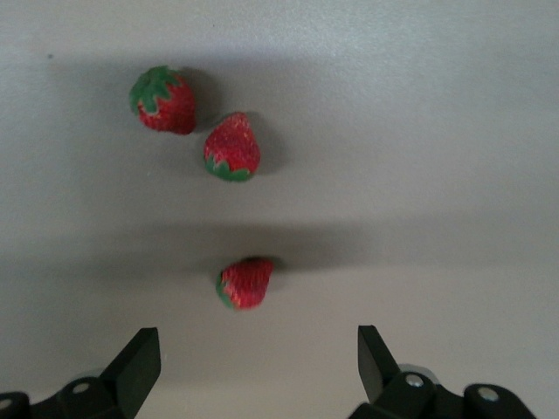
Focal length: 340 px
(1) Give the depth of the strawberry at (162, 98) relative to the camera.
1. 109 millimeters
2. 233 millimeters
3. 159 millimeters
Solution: 3. 159 millimeters
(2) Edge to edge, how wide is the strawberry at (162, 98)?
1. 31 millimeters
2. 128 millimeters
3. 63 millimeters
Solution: 1. 31 millimeters
